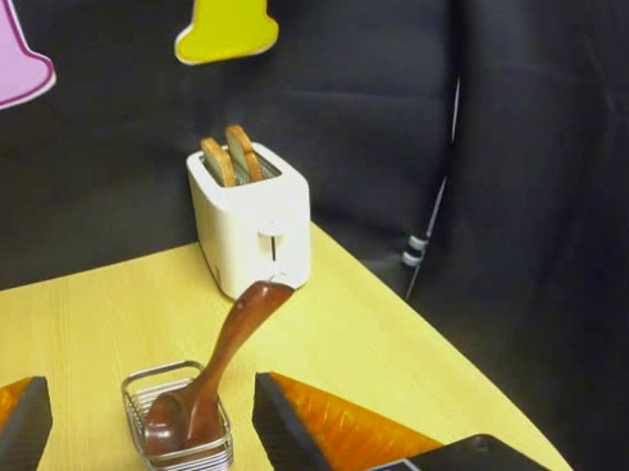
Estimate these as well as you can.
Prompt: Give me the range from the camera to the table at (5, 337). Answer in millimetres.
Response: The depth is 434 mm.

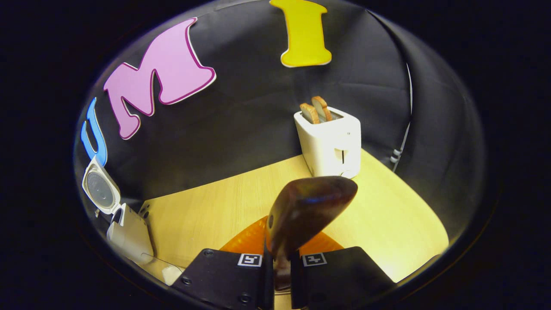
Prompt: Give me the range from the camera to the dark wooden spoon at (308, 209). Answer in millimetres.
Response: The depth is 51 mm.

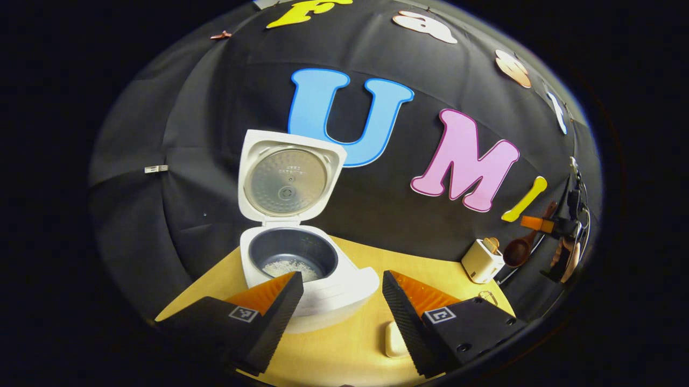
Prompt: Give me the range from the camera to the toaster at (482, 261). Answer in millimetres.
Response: The depth is 515 mm.

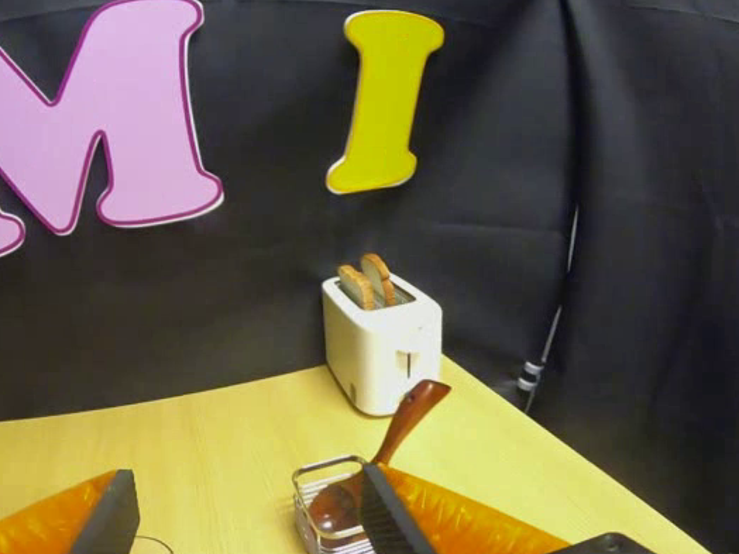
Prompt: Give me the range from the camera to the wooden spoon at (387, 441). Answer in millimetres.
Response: The depth is 403 mm.

